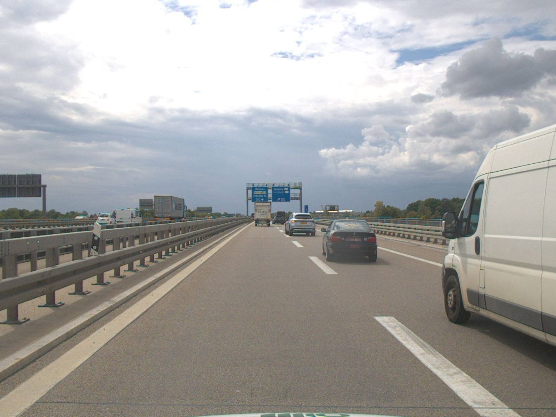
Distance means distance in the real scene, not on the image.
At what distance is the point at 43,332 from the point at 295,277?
758 cm

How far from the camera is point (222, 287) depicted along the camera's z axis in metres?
11.7

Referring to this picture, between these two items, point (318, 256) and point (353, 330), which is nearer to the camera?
point (353, 330)

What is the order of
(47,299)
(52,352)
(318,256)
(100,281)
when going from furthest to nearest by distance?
(318,256) > (100,281) > (47,299) > (52,352)

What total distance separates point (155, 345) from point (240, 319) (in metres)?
1.89

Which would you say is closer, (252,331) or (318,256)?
(252,331)

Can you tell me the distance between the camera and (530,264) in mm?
5922

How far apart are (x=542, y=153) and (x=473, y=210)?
1.57m

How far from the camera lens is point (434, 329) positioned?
761 cm

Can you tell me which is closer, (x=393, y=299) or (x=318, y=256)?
(x=393, y=299)

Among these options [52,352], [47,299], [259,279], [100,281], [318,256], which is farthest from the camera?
[318,256]

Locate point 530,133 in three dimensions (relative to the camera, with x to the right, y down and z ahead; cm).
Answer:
(279, -79, 620)

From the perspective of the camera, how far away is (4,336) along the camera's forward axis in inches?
255

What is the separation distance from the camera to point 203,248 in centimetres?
2275

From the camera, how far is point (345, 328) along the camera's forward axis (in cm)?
750

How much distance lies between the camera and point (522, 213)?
240 inches

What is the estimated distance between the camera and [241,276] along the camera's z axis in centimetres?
1370

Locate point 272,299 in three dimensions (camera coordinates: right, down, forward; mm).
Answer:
(-89, 1552, 10005)

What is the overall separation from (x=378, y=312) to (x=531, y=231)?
337cm

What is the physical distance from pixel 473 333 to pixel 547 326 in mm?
1814

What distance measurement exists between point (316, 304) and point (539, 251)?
443 centimetres

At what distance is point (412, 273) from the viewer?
14.7 m

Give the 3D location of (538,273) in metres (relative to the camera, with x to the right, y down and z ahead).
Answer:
(2.65, 0.63, 5.73)
